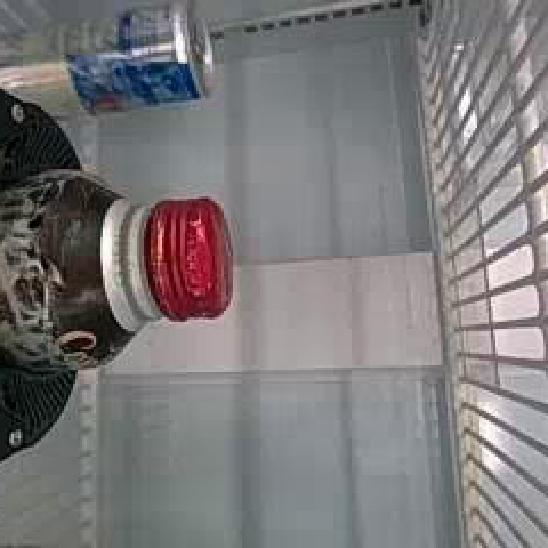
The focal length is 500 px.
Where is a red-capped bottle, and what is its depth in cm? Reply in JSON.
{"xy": [19, 277], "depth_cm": 12.8}
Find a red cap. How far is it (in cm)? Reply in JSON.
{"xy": [197, 275], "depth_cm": 12.7}
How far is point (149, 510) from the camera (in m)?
0.404
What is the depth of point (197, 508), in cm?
39.7
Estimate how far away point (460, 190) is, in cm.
30.7
